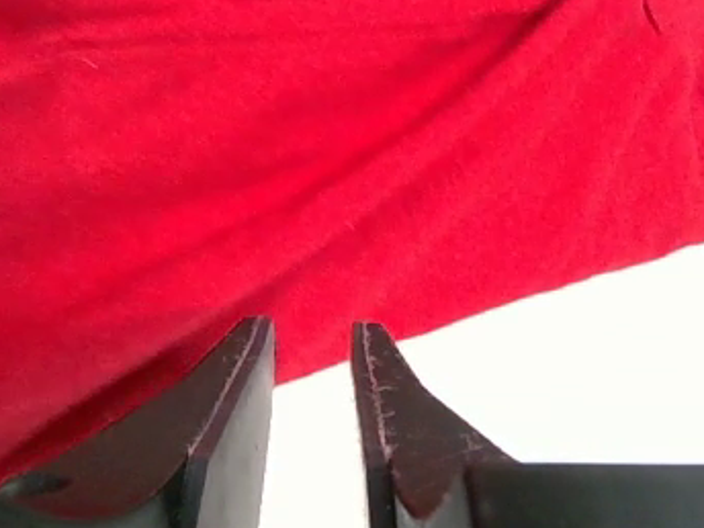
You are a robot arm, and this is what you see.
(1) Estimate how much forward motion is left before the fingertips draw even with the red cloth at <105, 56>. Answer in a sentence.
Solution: To be level with the red cloth at <105, 56>, the gripper must still advance 51 millimetres.
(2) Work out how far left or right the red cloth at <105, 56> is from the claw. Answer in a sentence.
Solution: The off-center distance of the red cloth at <105, 56> from the gripper centerline is 42 millimetres left.
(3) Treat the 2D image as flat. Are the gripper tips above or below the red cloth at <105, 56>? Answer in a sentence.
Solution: In the 2D image, the gripper tips are below the red cloth at <105, 56>.
